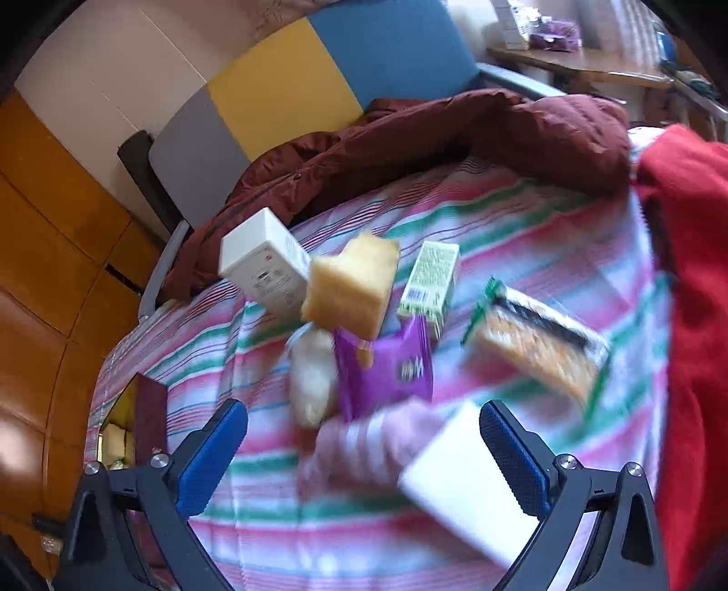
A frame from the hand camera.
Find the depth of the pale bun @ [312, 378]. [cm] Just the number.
18.1
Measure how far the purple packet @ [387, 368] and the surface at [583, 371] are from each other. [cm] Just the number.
12.3
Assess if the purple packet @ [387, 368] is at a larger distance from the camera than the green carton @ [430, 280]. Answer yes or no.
No
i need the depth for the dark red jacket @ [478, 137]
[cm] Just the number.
23.4
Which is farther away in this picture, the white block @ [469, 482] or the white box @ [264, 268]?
white box
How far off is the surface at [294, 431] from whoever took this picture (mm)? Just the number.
210
